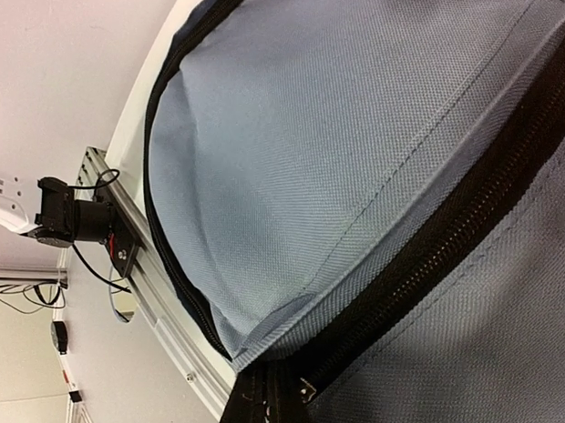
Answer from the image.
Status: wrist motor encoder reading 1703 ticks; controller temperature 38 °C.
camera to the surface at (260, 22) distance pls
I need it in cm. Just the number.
17
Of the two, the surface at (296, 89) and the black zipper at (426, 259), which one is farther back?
surface at (296, 89)
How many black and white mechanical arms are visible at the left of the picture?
There is one mechanical arm visible.
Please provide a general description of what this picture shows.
The picture shows a close view of a grey-blue fabric item with dark zipper trim, with a black and white mechanical device on a metal rail to the left and dark gripper tips at the bottom edge.
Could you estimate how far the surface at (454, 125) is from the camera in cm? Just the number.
9
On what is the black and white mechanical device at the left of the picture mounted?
It is mounted on a metal rail.
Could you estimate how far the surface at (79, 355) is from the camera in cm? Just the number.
54
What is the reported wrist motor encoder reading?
1703 ticks
